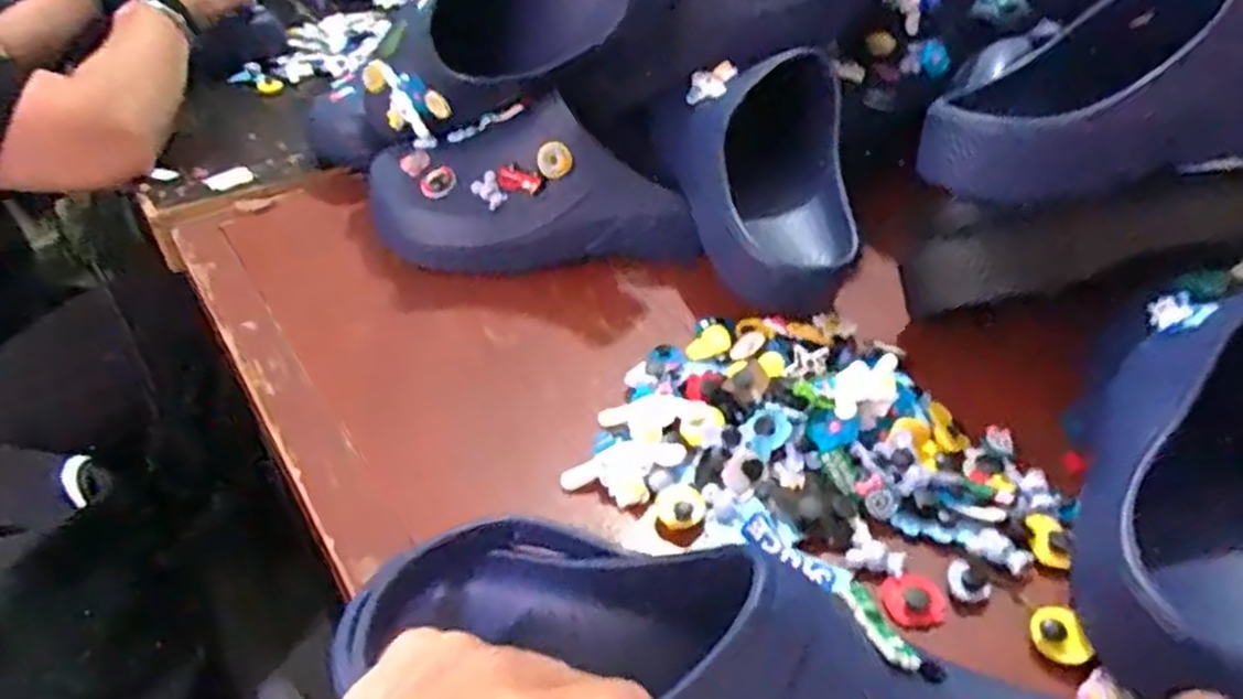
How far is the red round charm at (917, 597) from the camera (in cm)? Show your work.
Opposite edges: (879, 600), (948, 600)
True span ≈ 3.0 cm
Span in pixels = 948 - 879 = 69 px
Focal length ≈ 810 px
Distance from the camera = focal length × true span / span in pixels = 810 × 3.0 / 69 = 35.2 cm
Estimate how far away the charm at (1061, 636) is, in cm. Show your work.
Opposite edges: (1030, 641), (1089, 641)
True span ≈ 2.4 cm
Span in pixels = 1089 - 1030 = 59 px
Distance from the camera = focal length × true span / span in pixels = 810 × 2.4 / 59 = 32.9 cm
